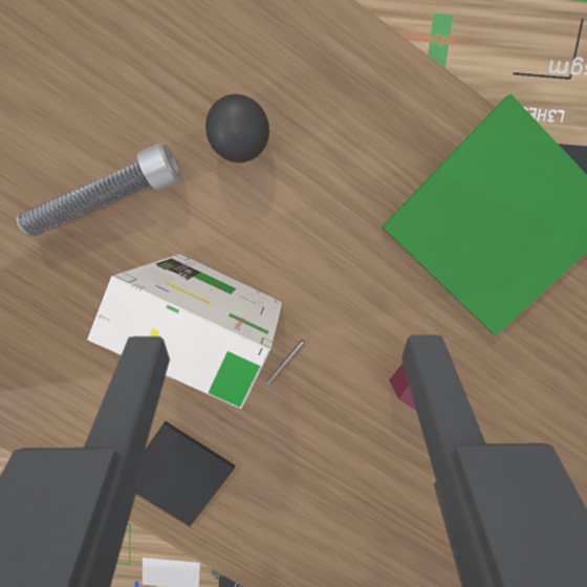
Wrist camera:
Query: Point column 291, row 329 and the box located at column 192, row 323: which one is nearer to the camera? Answer in a sentence.
Result: The box located at column 192, row 323 is closer.
Query: The ball located at column 237, row 128 is how far from the tile located at column 498, row 217? Tell me briefly.
Result: Just about 0.165m.
Query: From where the camera stands, is the tile located at column 498, row 217 or the ball located at column 237, row 128 closer? Tell me briefly.
Result: Closer: the ball
